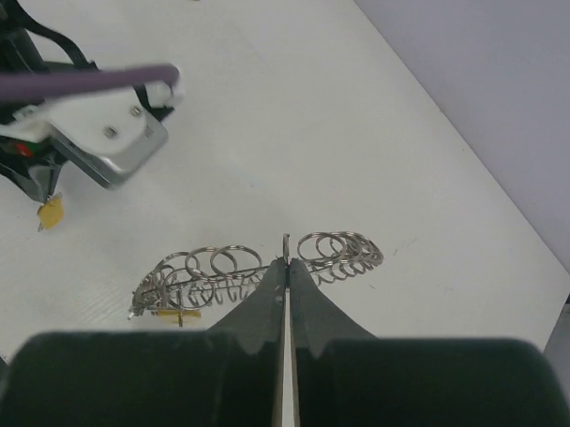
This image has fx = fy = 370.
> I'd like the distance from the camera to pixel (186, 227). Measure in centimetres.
41.6
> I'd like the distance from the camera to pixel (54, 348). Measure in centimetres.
3.3
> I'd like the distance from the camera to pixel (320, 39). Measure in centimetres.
59.8
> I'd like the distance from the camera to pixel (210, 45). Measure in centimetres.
51.0
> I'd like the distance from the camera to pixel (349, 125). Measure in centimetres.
56.2
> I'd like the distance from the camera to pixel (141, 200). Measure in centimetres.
40.6
